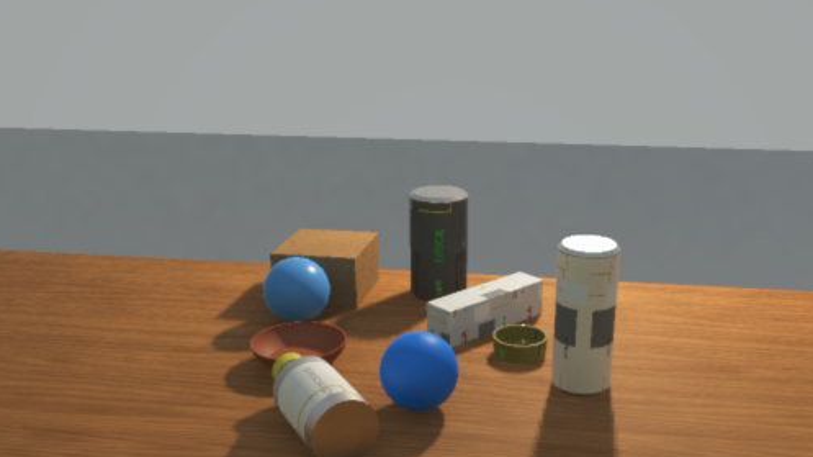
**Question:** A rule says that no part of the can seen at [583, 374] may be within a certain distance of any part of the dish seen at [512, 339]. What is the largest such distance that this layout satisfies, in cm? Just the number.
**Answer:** 3.1

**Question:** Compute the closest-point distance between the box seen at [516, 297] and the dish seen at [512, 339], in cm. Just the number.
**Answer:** 2.6

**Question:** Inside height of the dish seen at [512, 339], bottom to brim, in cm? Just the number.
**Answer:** 1.5

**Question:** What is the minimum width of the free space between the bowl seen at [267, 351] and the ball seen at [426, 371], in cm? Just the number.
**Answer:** 6.8

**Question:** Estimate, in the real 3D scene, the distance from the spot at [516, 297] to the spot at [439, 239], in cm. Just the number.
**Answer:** 11.1

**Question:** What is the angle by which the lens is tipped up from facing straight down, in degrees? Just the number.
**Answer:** 74

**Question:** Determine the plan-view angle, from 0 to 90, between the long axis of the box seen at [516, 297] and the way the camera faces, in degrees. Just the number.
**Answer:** 51

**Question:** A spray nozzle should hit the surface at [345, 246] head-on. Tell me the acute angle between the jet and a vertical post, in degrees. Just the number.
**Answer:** 0

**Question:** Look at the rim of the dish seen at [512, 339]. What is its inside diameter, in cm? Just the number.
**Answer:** 4.9

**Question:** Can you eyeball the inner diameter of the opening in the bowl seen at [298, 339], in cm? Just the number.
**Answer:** 8.7

